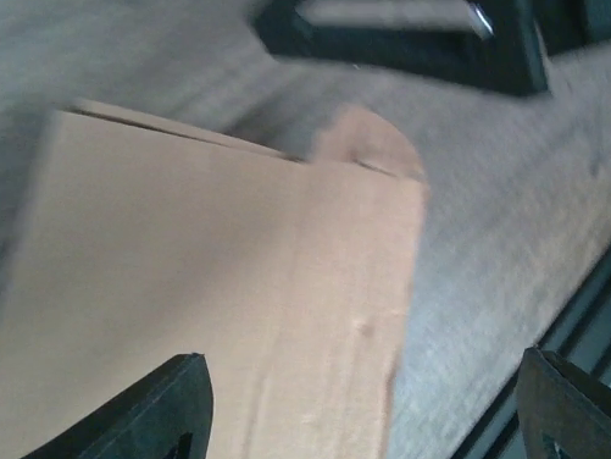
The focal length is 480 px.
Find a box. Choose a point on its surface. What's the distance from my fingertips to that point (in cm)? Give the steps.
Where the fingertips would meet: pixel (365, 379), depth ≈ 9.5 cm
Box: pixel (175, 238), depth ≈ 17.3 cm
Forward = object depth − fingertip depth = 17.3 − 9.5 = 7.8 cm
Right of the fingertips ≈ -6.9 cm
Down from the fingertips ≈ -2.3 cm
Distance = √(forward² + right² + down²) = √(7.8² + (-6.9)² + (-2.3)²) = 10.7 cm
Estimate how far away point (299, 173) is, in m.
0.182
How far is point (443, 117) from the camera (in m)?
0.291
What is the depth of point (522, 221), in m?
0.305
